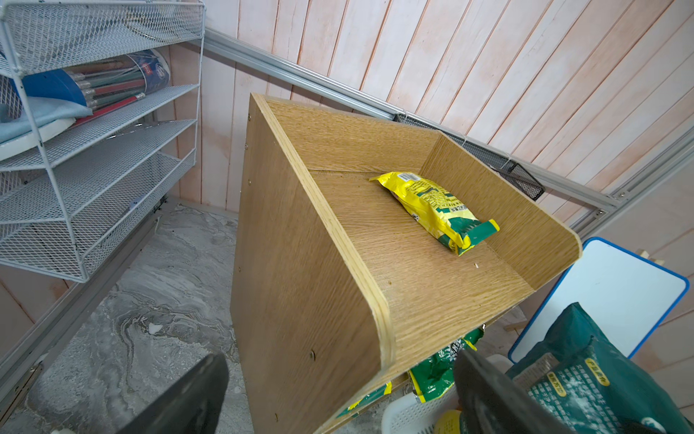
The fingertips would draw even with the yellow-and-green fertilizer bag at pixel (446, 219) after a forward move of 0.20 m.
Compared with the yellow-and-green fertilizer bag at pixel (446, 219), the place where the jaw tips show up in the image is lower.
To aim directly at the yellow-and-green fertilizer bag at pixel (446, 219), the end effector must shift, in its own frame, down.
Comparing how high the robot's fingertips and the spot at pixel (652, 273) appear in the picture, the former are lower.
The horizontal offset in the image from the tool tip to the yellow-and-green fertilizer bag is 0.13 m right.
